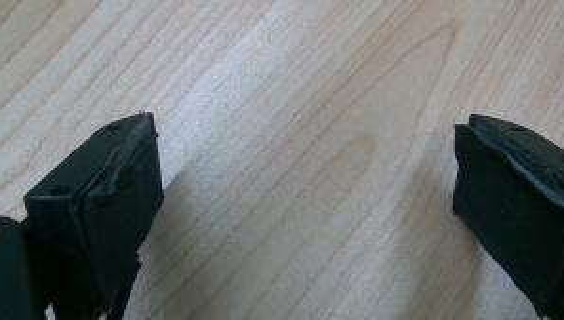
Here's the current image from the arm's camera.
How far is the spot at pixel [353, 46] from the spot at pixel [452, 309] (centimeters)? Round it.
8

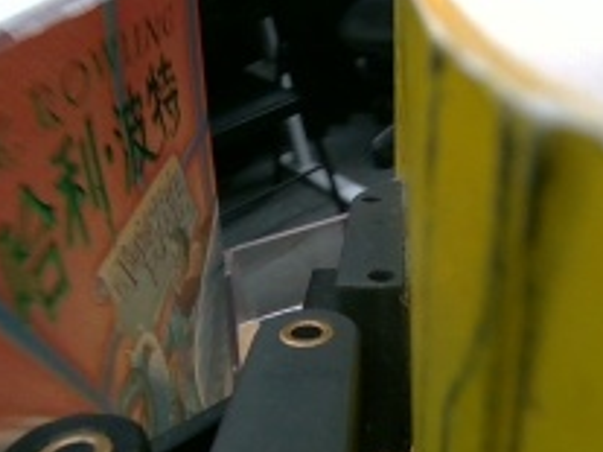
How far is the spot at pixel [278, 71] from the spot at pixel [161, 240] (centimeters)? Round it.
162

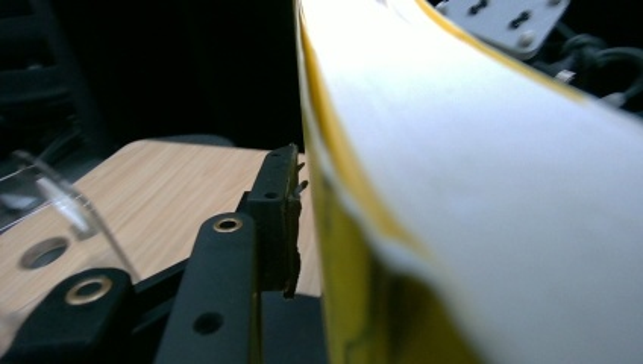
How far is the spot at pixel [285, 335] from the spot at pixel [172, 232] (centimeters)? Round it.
22

